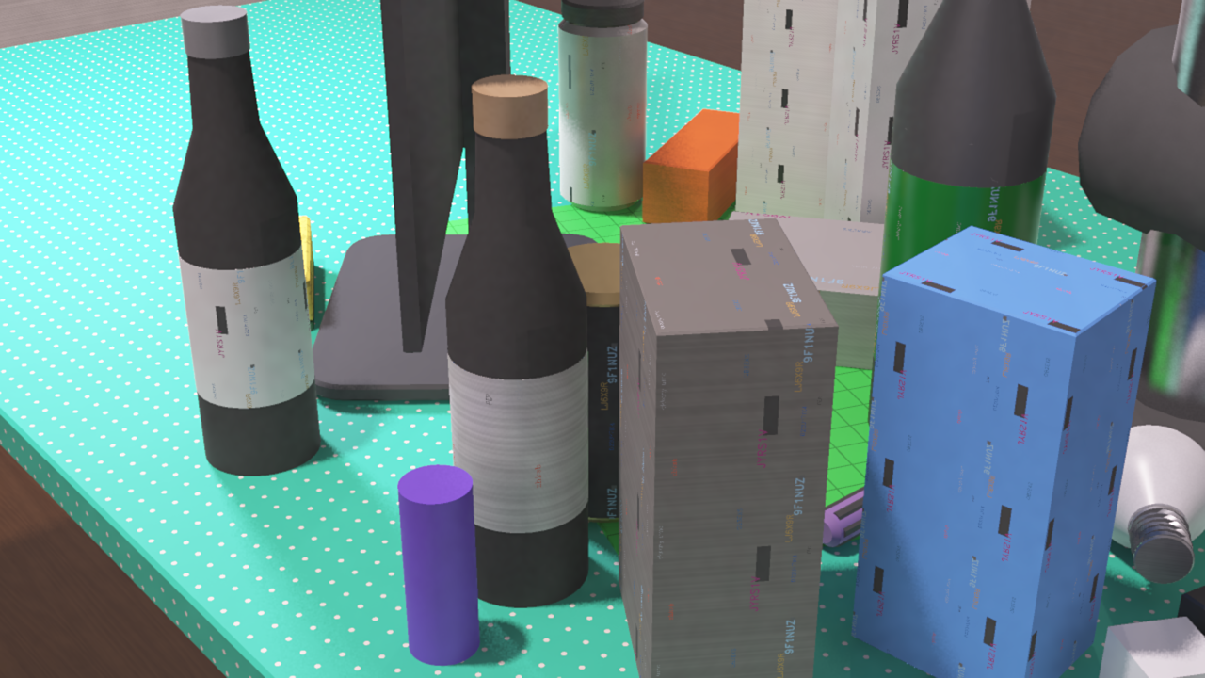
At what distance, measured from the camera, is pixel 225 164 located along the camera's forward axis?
0.72 metres

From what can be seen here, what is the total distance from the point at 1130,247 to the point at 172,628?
136.3 centimetres

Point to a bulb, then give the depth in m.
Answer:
[1161,502], 0.685 m

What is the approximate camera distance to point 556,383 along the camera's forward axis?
643mm

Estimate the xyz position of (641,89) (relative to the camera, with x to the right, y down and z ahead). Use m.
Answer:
(0.027, -0.174, 1.077)

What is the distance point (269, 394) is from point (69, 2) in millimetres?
2295

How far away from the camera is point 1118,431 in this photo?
0.61 m

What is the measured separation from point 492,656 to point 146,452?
0.844 feet

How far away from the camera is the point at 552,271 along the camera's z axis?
0.63 meters

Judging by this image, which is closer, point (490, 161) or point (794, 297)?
point (794, 297)

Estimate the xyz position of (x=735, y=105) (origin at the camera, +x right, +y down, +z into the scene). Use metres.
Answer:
(0.115, -0.201, 1.332)

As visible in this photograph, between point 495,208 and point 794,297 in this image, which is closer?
point 794,297

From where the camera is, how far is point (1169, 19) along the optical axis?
15.235ft

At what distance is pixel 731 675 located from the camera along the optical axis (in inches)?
23.88

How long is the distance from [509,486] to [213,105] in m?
0.23

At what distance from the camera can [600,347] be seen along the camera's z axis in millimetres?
699

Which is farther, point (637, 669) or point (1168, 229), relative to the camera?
point (1168, 229)

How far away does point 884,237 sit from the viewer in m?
0.78

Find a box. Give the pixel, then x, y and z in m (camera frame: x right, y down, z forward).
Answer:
(996, 455), at (0.149, 0.044, 0.584)
